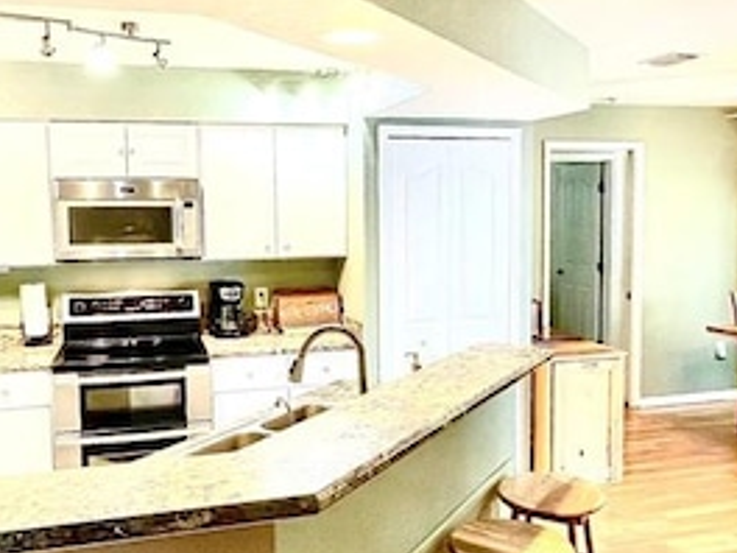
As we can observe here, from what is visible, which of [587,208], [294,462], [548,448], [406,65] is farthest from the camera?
[587,208]

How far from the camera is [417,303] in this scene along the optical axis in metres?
4.67

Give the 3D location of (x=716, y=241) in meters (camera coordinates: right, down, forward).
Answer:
(2.83, -0.29, 6.69)

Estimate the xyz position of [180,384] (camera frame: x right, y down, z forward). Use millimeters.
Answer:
(-943, 532, 3940)

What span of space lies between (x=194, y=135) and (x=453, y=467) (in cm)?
247

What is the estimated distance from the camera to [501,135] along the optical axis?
4865 mm

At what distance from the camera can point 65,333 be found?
4.14 metres

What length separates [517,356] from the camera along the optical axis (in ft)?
9.28

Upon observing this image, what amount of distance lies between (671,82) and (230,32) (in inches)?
118

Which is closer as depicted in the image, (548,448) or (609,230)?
(548,448)

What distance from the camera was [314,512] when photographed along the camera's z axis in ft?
4.68

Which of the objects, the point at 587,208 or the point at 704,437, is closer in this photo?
the point at 704,437

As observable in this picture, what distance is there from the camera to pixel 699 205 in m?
6.61

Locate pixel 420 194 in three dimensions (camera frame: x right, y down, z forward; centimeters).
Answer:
(29, -48, 464)

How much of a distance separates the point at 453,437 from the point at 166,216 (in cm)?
228

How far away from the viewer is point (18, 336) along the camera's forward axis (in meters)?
4.22

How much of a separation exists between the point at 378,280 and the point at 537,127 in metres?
2.21

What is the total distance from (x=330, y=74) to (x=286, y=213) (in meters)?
0.81

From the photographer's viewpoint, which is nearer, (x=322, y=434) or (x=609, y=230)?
(x=322, y=434)

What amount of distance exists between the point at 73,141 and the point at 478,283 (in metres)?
2.44

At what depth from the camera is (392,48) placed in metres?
2.25

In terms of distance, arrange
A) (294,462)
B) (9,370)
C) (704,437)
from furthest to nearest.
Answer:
(704,437) → (9,370) → (294,462)

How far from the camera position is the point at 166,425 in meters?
3.92
